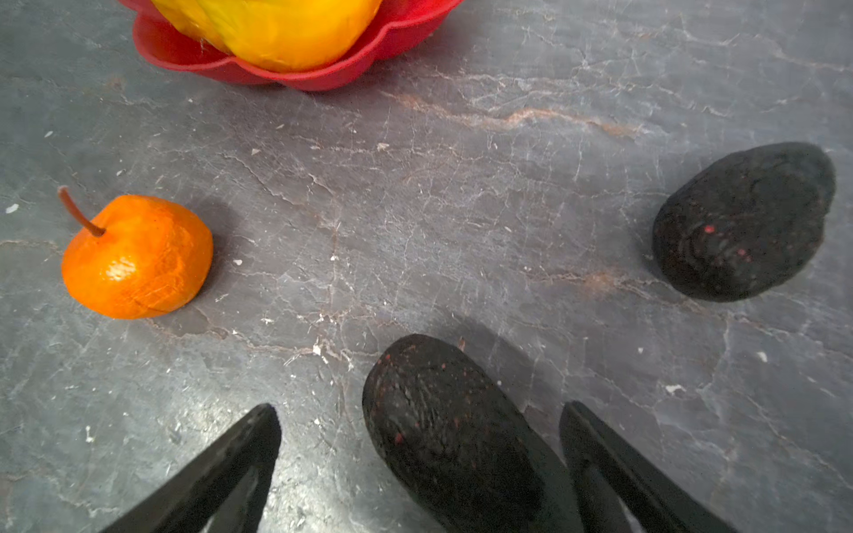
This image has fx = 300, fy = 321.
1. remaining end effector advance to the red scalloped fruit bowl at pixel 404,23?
0.138m from the fingertips.
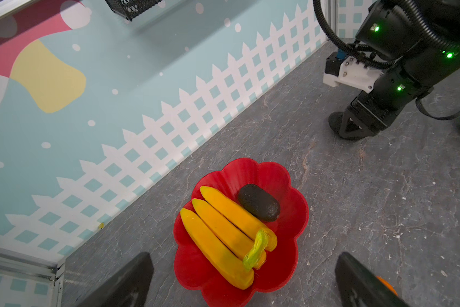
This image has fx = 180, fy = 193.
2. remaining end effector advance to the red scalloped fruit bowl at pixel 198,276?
0.129m from the fingertips.
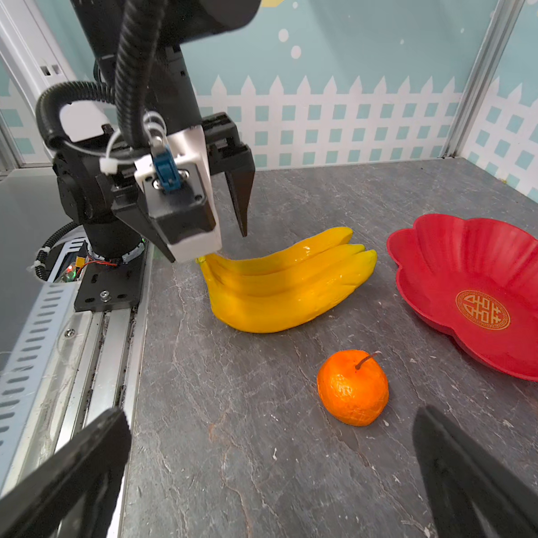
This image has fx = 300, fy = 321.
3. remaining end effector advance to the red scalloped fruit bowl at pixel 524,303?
0.249m from the fingertips.
